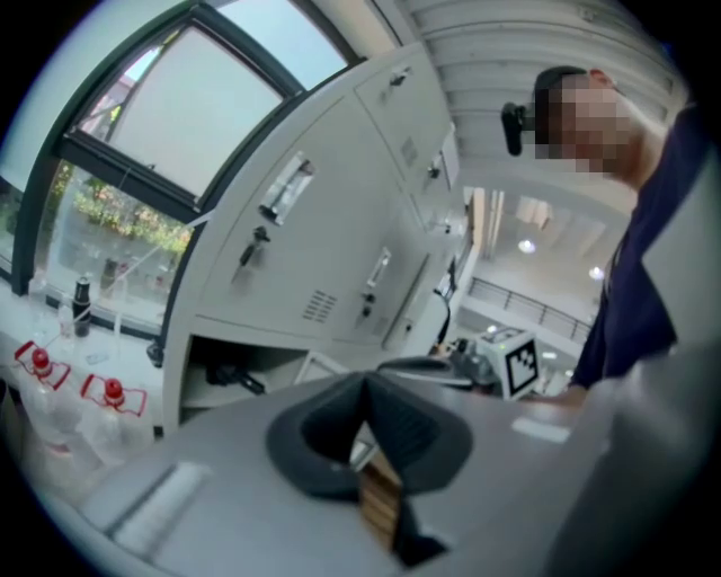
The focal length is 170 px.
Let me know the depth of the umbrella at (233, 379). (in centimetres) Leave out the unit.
33.3

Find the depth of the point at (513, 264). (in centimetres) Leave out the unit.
467.2

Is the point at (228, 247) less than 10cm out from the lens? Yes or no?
no

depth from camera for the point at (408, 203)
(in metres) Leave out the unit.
0.431

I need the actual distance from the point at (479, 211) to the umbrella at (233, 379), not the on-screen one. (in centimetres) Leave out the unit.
533.7

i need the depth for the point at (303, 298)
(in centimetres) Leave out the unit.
29.7

